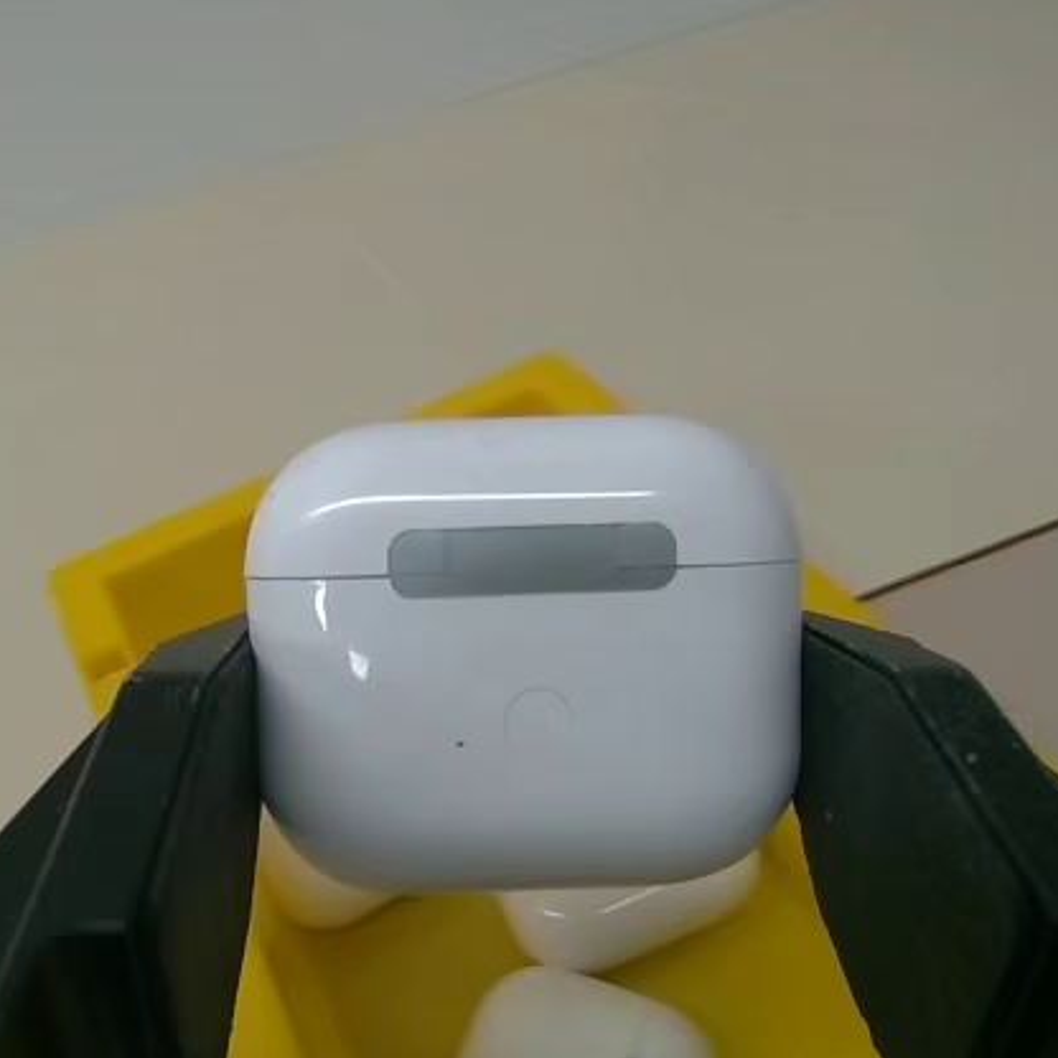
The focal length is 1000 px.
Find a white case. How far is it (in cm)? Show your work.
Pixel: (527, 626)
Endpoints: (257, 660), (796, 645)
Apparent size = √((796 − 257)² + (660 − 645)²) = 539 px
Physical size ≈ 4.8 cm
Distance from the camera = focal length × physical size ÷ apparent size = 1000 × 4.8 ÷ 539 = 8.9 cm
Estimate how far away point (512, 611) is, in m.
0.085
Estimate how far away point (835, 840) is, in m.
0.085
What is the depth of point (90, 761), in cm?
6.9
